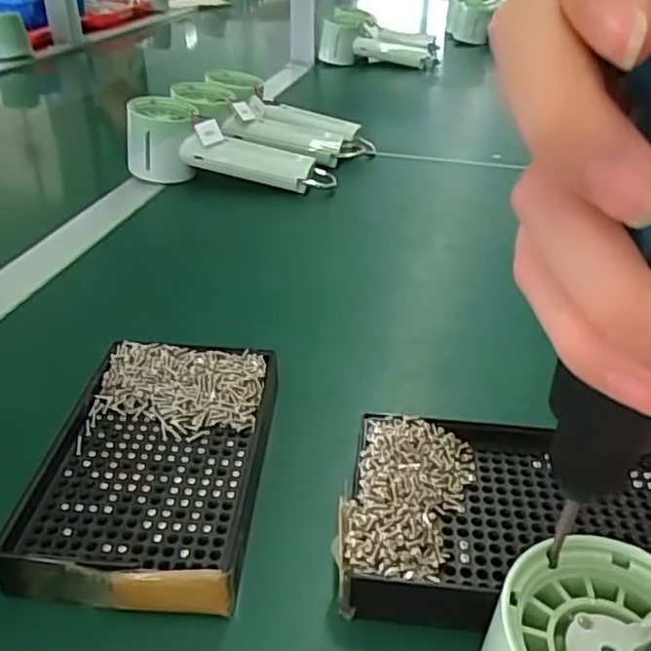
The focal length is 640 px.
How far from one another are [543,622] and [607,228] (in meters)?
0.126

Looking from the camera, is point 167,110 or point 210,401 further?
point 167,110

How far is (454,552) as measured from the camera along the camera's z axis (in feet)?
0.820

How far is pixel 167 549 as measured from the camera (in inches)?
9.73

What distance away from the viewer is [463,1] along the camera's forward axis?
1.207m

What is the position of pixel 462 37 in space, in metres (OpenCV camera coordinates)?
(0.259, -0.545, 1.204)

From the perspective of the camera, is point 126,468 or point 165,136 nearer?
point 126,468

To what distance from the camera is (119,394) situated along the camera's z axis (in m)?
0.318

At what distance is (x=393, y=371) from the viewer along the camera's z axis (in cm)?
37.1

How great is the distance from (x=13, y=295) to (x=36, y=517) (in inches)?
9.13

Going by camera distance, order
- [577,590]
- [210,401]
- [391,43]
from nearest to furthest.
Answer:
[577,590] < [210,401] < [391,43]

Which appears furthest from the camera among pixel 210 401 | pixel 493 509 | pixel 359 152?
pixel 359 152

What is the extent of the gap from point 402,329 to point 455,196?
0.228 meters

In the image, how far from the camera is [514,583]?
0.189 metres

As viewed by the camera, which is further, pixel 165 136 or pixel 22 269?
pixel 165 136

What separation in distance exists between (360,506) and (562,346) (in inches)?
5.36

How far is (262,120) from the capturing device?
0.638 metres

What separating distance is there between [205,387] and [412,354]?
0.130m

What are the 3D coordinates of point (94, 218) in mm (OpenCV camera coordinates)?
(-196, -90, 539)

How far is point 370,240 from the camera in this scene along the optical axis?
510 mm

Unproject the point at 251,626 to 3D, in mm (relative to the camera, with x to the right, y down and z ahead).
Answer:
(-28, 113, 239)

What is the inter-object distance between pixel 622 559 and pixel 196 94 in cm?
58.6

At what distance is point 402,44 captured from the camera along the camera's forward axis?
101.7 centimetres
